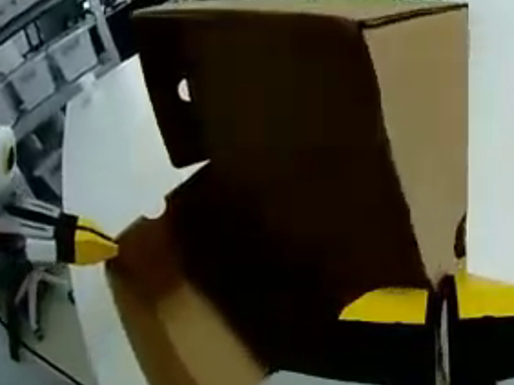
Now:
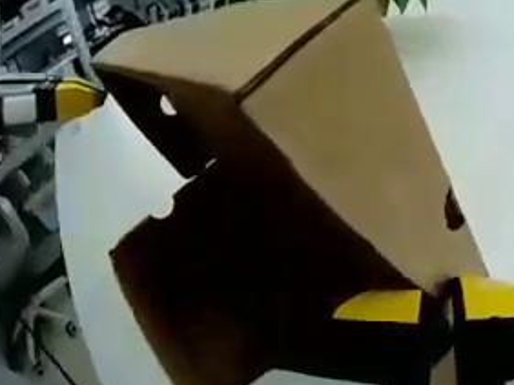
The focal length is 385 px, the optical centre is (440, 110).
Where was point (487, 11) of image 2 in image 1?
[505, 9]
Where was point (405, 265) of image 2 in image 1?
moved
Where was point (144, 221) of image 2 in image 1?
[138, 219]
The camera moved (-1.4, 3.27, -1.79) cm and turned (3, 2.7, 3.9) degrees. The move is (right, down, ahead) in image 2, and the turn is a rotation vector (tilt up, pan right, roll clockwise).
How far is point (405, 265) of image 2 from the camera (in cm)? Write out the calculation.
In image 1: it moved, so can't triangulate
Depth by eye ≈ 9.2 cm
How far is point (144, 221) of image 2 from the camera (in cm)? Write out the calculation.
In image 1: (138, 219)
Lens distortion: too large to triangulate
Depth by eye ≈ 26.3 cm
